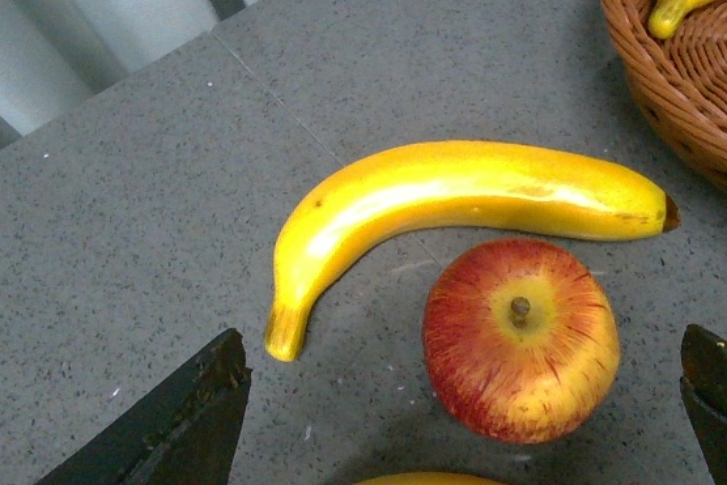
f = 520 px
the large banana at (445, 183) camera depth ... 23.6 cm
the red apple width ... 6.5 cm
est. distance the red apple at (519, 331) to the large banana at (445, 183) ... 8.6 cm
